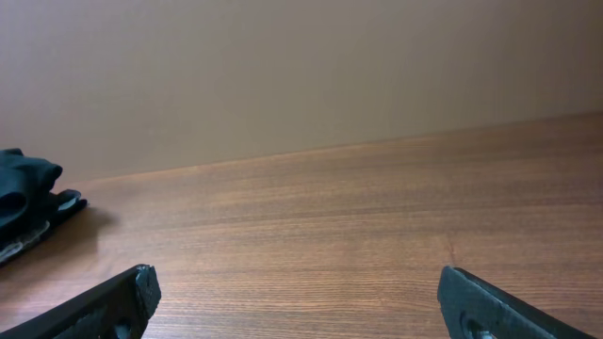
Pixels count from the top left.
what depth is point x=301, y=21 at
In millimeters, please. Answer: 517 millimeters.
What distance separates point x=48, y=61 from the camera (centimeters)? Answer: 61.1 centimeters.
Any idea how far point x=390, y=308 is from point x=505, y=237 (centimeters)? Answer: 15.4 centimeters.
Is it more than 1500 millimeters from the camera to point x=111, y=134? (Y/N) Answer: N.
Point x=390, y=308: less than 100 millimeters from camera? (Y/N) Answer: N.
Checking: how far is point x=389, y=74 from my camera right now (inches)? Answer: 21.4 inches.
